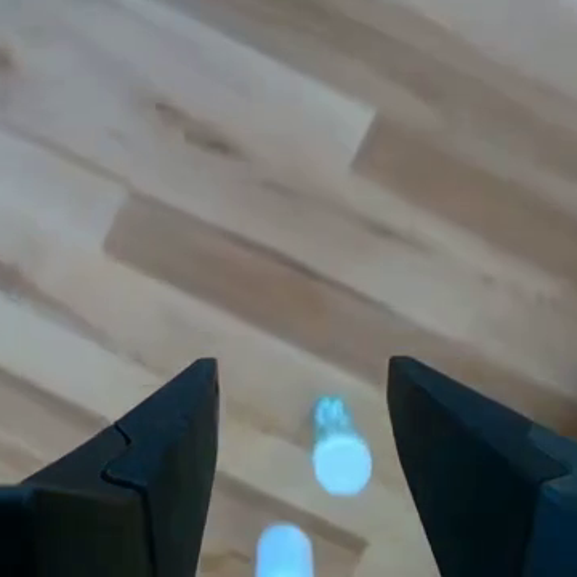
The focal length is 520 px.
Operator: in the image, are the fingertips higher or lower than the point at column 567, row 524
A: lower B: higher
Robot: B: higher
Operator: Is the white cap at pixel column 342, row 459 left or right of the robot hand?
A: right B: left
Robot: A: right
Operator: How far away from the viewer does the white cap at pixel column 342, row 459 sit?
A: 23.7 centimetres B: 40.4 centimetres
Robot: A: 23.7 centimetres
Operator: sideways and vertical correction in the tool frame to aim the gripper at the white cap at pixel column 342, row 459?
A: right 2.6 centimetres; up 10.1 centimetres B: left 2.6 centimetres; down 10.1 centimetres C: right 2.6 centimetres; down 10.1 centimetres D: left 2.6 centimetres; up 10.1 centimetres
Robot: C: right 2.6 centimetres; down 10.1 centimetres
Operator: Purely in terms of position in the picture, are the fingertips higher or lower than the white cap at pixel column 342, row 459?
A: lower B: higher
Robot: B: higher
